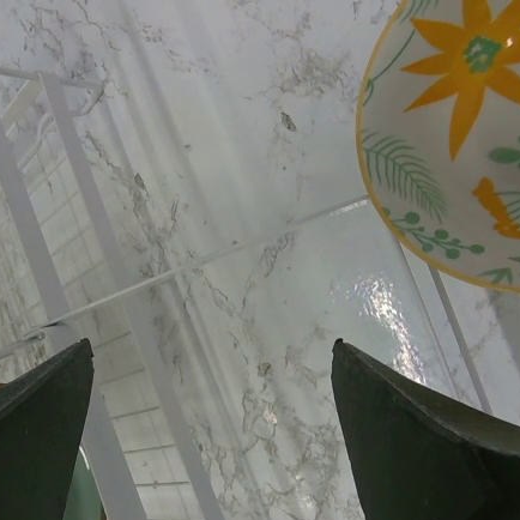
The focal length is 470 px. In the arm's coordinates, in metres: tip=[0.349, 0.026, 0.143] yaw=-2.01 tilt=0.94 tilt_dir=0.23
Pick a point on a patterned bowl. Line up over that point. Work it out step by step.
Patterned bowl: pixel (481, 107)
Where the gripper would land: (371, 293)
Gap right in the picture ≈ 0.047 m
Gap up in the picture ≈ 0.085 m
Picture right, in the arm's axes = (cos(yaw), sin(yaw)) = (cos(-2.01), sin(-2.01)) = (-0.425, -0.905)
Picture up, in the arm's axes = (-sin(yaw), cos(yaw)) = (0.905, -0.425)
Move = gap right * picture right + gap up * picture up = 0.047 * (-0.425, -0.905) + 0.085 * (0.905, -0.425) = (0.057, -0.079) m
New position = tip + move = (0.349, 0.026) + (0.057, -0.079) = (0.406, -0.053) m
Length of the move = sqrt(0.057^2 + (-0.079)^2) = 0.097 m
Already lined up (within 0.02 m)? 0.097 >= 0.02, so no
